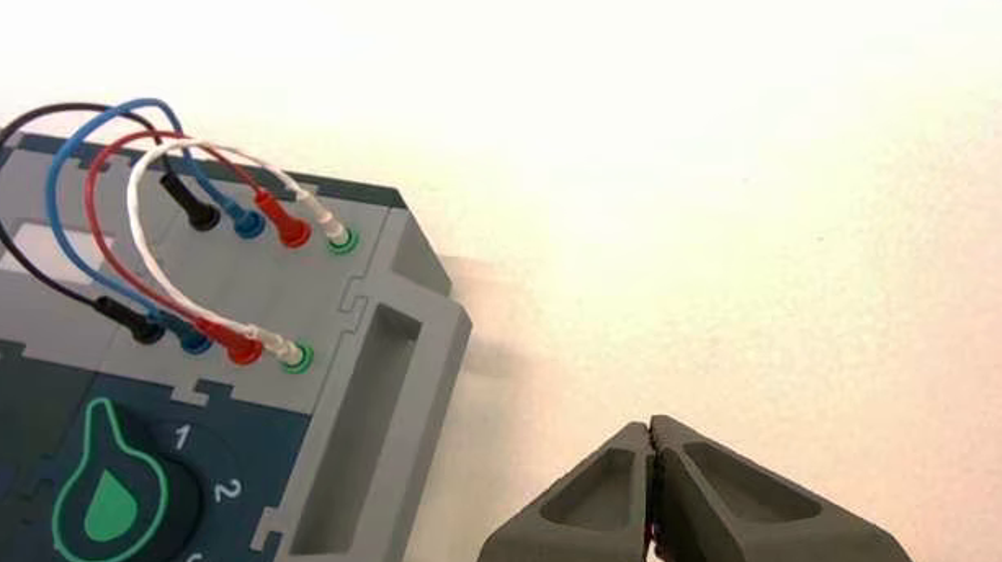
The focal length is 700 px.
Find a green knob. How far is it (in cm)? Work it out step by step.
Position in the image: (126, 510)
Opposite edges: (71, 475), (198, 517)
Size in pixels = √((198 - 71)² + (517 - 475)²) = 134 px
Real size ≈ 4.7 cm
Distance from the camera = focal length × real size / size in pixels = 700 × 4.7 / 134 = 24.6 cm
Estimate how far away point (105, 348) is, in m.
0.29
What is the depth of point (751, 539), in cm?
8.3
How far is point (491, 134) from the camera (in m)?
0.43
